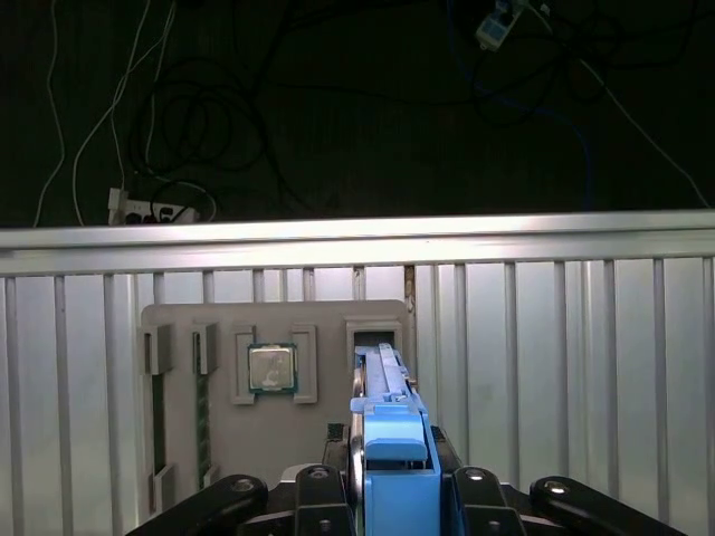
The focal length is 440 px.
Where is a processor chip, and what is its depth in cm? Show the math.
Position in the image: (273, 367)
Opposite edges: (248, 368), (296, 368)
Apparent span = 296 - 248 = 48 px
Physical span ≈ 3.6 cm
Distance from the camera = focal length × physical span / apparent span = 440 × 3.6 / 48 = 33.0 cm
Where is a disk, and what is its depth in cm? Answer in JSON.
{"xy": [387, 391], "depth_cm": 17.7}
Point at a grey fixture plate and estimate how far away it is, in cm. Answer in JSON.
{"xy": [225, 448], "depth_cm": 34.4}
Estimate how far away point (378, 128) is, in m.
1.187
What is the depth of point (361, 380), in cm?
20.7
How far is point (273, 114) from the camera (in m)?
1.186
